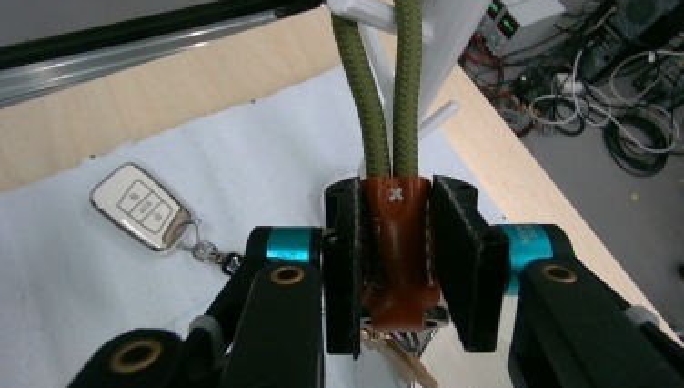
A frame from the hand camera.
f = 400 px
From where the picture was taken, the spot at (404, 234) is about 9.4 cm away.
The depth of the spot at (104, 153) is 31.7 cm.
The range from the camera to the spot at (8, 377) is 23.8 cm.
The estimated depth of the spot at (144, 215) from the camera is 27.0 cm.
Seen from the camera, the spot at (572, 132) lies at a depth of 121.3 cm.
